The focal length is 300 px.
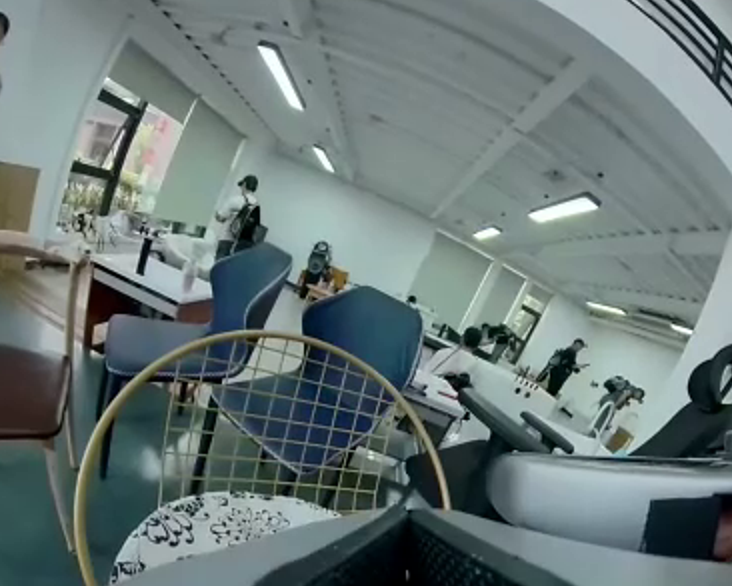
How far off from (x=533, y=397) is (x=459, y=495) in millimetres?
3781

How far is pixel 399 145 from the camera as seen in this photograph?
4.104 meters

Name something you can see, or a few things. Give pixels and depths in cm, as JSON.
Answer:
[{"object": "cushion", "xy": [189, 529], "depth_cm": 29.8}]

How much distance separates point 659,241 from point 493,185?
6.831 ft

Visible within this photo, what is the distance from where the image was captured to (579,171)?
2301 millimetres

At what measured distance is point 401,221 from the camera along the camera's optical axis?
5.423 metres

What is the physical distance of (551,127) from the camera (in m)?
2.139

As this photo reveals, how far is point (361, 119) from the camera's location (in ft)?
12.637

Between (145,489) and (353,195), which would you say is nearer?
(145,489)

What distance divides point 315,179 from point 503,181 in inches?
132.73

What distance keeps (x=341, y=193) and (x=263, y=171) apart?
1.563 meters

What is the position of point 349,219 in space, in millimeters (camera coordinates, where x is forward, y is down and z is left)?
(5515, -1326, 309)

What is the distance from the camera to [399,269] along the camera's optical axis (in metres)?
5.401

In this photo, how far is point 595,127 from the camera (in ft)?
5.916

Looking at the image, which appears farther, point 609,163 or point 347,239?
point 347,239

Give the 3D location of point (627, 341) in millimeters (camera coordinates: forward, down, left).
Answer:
(4233, 638, -4640)

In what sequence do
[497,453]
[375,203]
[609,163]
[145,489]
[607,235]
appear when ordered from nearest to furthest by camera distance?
[497,453]
[145,489]
[609,163]
[607,235]
[375,203]

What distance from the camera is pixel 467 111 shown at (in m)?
2.622
